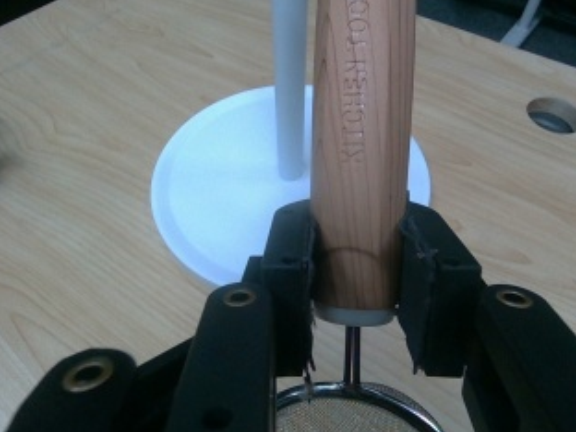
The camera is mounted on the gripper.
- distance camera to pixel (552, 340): 5.9 cm
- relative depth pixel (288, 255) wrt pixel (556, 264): -17.9 cm
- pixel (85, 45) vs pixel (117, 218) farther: pixel (85, 45)
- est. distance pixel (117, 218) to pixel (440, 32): 37.3 cm
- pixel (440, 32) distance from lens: 42.3 cm
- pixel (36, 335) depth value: 25.1 cm
